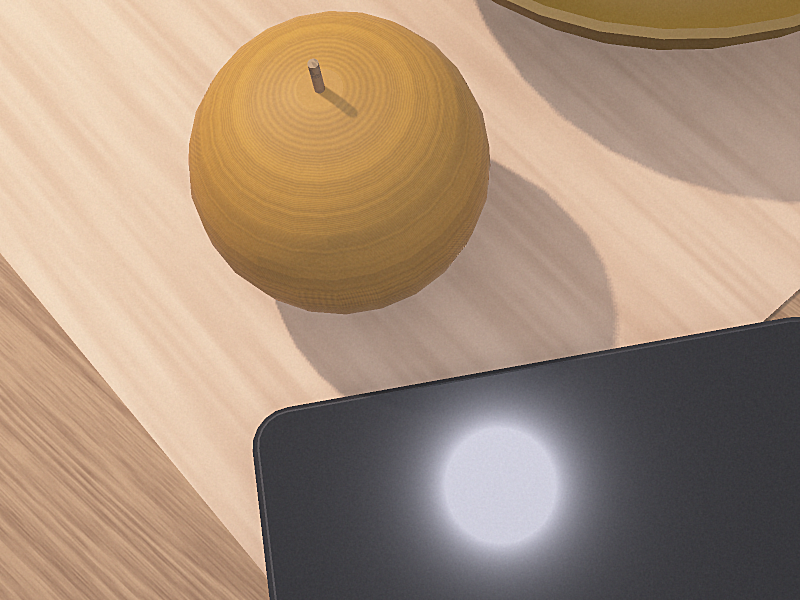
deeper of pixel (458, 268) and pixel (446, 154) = pixel (458, 268)
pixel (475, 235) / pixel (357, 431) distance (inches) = 2.6
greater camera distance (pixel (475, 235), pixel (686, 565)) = pixel (475, 235)
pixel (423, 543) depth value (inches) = 12.3
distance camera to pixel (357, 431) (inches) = 12.8
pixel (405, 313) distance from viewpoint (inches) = 13.7
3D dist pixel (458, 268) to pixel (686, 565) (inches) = 3.9
